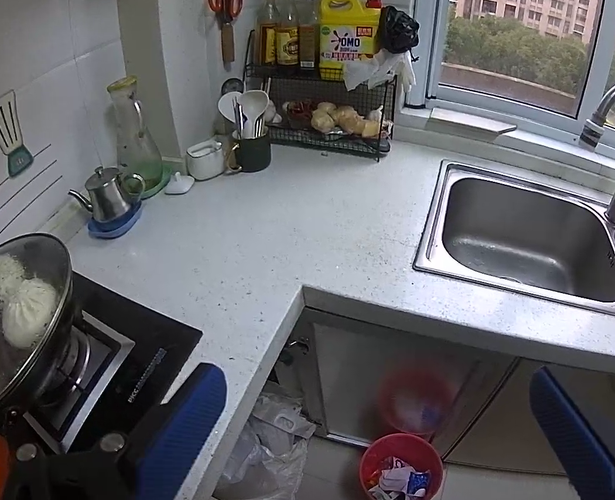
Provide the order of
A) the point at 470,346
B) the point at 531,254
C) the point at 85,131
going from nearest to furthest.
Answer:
the point at 470,346 → the point at 85,131 → the point at 531,254

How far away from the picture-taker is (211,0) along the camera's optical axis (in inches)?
23.65

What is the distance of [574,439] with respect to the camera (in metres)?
0.064

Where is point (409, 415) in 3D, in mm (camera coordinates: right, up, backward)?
(220, -378, -723)

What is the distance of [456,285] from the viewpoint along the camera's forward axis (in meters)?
0.495

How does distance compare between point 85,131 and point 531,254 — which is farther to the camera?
point 531,254

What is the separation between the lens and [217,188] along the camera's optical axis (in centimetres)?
74.4

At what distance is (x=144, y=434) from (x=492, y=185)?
84.1cm

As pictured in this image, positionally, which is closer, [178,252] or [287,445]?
[178,252]

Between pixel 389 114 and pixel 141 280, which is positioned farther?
pixel 389 114

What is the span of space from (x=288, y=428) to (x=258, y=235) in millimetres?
538

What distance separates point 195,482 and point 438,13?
3.295ft

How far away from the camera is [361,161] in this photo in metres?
0.798

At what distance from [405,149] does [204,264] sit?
564 mm

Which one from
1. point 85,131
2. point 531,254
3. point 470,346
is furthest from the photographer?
point 531,254

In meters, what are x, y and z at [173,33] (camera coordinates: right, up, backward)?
(-0.301, 0.446, -0.613)

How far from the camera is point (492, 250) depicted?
81.8 cm

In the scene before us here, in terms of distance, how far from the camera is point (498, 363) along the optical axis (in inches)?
19.29

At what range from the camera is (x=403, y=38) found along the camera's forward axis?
25.13 inches

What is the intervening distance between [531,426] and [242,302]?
66.0cm

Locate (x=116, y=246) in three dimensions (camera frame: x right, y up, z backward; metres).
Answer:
(-0.372, 0.009, -0.622)

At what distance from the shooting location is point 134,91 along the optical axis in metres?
0.618

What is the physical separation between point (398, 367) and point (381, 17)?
0.719m
